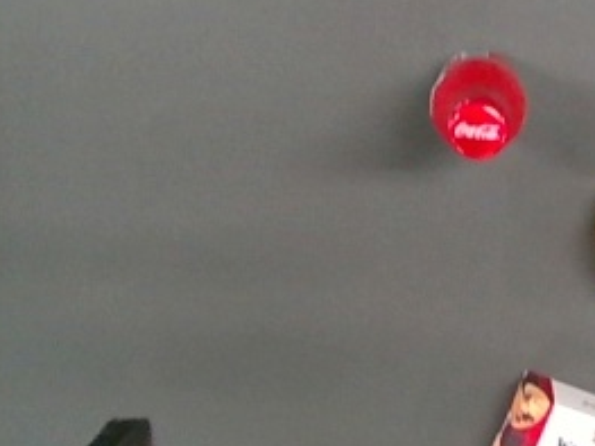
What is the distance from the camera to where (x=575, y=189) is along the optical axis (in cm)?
56.7

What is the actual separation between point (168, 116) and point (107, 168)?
5.7cm

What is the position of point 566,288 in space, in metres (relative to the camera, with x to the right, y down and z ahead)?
(0.185, 0.046, 0.586)

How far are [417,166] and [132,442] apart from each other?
0.458 meters

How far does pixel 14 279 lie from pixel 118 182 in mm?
106

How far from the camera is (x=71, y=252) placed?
650mm

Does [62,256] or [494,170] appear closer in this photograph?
[494,170]

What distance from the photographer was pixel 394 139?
58.3 centimetres

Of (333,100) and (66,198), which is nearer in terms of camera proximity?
(333,100)

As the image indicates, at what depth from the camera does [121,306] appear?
0.653 metres

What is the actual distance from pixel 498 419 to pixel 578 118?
0.222m

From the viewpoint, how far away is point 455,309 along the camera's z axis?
60.5 centimetres

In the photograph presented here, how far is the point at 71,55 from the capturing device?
0.613 metres

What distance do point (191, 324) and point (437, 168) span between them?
8.17 inches

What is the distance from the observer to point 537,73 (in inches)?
21.78

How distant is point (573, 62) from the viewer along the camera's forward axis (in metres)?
0.546

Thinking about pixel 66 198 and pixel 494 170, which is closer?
pixel 494 170

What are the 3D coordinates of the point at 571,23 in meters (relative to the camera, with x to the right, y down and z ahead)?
(0.177, -0.129, 0.540)

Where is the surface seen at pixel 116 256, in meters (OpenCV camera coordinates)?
(-0.122, 0.022, 0.644)

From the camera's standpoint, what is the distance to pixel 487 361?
0.610 m

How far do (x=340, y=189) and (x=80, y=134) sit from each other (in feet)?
0.595
